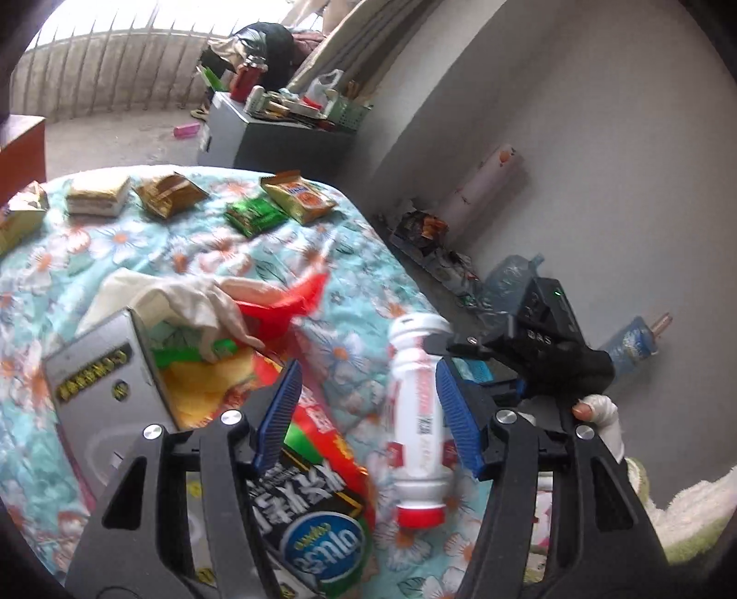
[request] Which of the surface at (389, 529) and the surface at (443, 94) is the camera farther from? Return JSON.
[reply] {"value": "surface at (443, 94)"}
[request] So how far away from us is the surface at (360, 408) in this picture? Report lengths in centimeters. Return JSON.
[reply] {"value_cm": 24}
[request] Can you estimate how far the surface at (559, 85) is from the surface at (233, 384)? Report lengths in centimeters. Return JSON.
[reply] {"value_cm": 196}
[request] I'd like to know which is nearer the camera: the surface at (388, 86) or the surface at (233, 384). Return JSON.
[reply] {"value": "surface at (233, 384)"}
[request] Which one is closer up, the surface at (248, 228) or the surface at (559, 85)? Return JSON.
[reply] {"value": "surface at (248, 228)"}
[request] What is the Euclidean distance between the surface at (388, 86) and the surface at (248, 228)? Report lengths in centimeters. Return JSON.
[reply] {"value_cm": 125}
